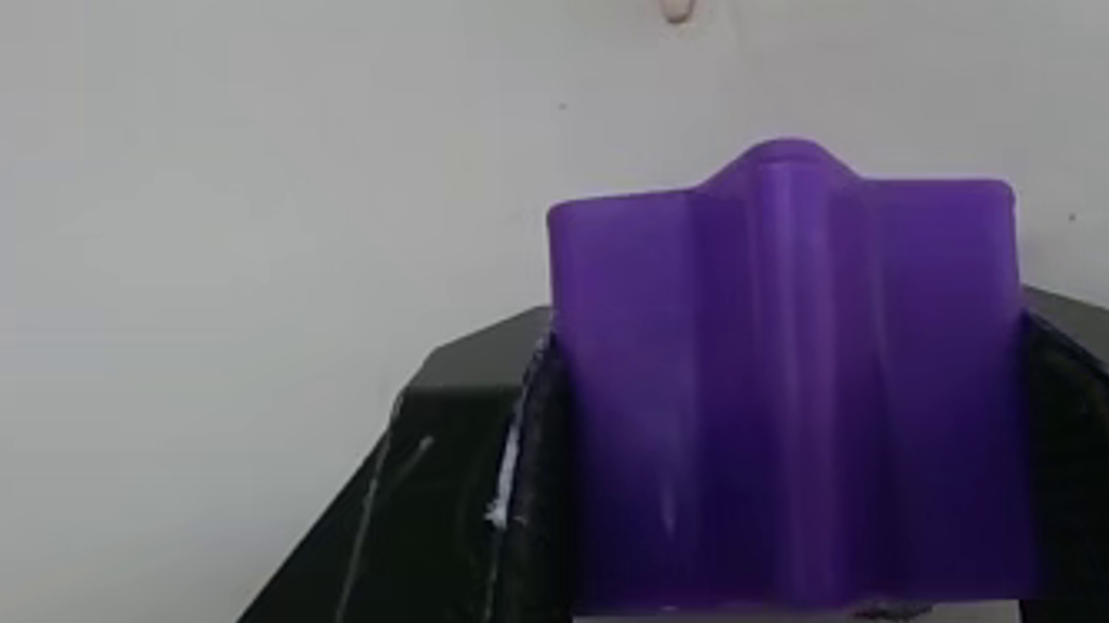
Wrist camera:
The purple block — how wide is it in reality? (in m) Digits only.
0.029

